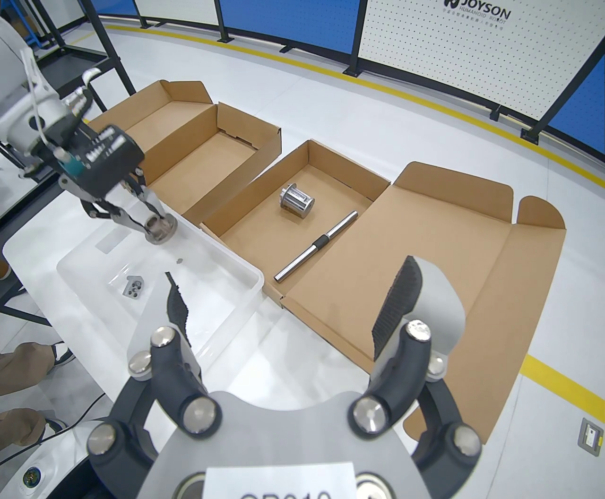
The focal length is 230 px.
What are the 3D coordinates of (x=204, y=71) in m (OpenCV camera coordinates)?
(-0.616, -1.153, 1.407)

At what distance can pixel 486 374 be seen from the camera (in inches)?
8.73

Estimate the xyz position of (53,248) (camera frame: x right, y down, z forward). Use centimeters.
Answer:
(-53.3, 0.1, 45.9)

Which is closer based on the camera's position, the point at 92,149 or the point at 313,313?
the point at 92,149

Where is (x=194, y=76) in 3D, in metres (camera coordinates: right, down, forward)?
(-0.661, -1.088, 1.368)

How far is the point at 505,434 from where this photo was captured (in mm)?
337

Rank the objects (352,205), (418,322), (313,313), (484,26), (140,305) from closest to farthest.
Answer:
1. (418,322)
2. (313,313)
3. (140,305)
4. (352,205)
5. (484,26)

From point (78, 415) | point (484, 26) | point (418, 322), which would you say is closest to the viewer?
point (418, 322)

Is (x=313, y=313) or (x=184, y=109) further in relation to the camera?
(x=184, y=109)

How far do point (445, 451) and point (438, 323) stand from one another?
0.036 m

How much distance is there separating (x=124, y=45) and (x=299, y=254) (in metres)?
2.695

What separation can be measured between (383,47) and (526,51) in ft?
2.403

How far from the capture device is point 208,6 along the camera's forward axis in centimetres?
162.1

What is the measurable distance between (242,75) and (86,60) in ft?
3.166

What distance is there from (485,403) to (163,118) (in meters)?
0.825

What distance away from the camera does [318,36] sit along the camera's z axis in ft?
4.643

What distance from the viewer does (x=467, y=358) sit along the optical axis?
0.793ft

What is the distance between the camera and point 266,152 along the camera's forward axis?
537 mm

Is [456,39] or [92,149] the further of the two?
[456,39]

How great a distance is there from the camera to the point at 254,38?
65.24 inches

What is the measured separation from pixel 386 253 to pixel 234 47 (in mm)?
2057

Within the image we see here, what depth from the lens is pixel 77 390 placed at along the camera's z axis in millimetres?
706

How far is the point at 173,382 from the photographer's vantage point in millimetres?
65
